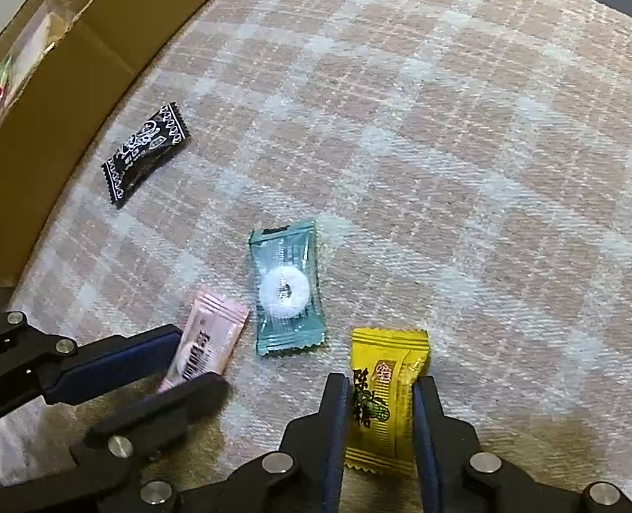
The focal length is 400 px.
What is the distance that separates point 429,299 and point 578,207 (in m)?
0.064

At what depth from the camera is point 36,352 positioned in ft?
0.360

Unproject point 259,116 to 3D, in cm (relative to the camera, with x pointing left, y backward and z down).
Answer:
(2.6, -16.3, -6.0)

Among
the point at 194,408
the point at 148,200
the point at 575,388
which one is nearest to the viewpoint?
the point at 575,388

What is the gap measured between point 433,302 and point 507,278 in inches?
1.03

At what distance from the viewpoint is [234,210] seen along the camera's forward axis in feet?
0.508

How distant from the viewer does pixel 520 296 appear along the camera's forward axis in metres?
0.116

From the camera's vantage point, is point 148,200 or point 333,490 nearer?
point 333,490

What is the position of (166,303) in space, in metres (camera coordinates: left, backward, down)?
(0.062, -0.154, 0.018)

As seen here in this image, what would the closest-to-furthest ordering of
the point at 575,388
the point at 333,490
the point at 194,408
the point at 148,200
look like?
the point at 333,490
the point at 575,388
the point at 194,408
the point at 148,200

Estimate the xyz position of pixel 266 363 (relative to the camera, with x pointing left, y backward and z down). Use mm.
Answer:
(18, -136, 37)

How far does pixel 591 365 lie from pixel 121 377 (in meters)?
0.163

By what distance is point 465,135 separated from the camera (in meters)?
0.134

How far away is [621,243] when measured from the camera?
0.108 meters

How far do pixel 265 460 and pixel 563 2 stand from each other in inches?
8.78

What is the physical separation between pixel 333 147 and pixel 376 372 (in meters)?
0.085

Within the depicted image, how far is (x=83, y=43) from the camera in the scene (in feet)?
0.508

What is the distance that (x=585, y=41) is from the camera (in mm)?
129

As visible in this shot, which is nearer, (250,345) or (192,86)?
(250,345)

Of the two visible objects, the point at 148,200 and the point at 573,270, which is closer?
the point at 573,270

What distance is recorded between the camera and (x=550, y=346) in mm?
109

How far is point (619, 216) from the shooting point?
0.110 meters

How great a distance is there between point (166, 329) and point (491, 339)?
0.116m
